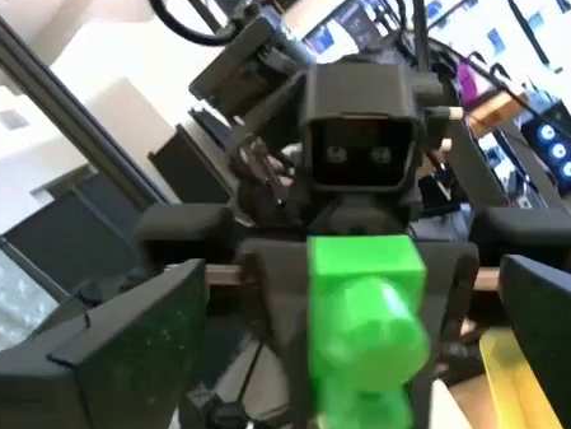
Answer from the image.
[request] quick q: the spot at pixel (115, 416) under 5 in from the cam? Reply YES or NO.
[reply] YES
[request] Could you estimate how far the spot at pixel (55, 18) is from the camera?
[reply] Its depth is about 4103 mm.
